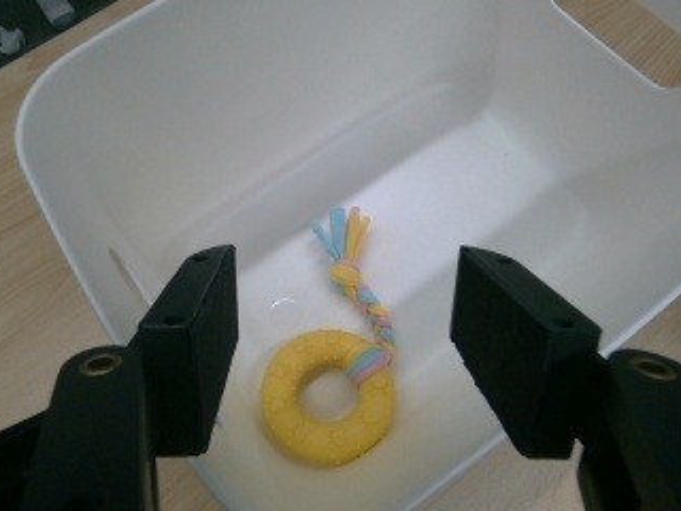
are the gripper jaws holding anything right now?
No, they're open and empty.

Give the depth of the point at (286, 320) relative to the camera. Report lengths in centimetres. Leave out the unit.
27.3

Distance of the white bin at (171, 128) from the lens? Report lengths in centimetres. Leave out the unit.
22.1

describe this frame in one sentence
A black two-jaw gripper is open over a white plastic bin on a wood-look surface, with a yellow ring with a braided pastel rope tied to it lying in the bin.

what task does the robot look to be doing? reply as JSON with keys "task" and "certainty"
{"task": "probably picking up the yellow ring with the braided rope from the white bin, or having just released it there", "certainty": "medium"}

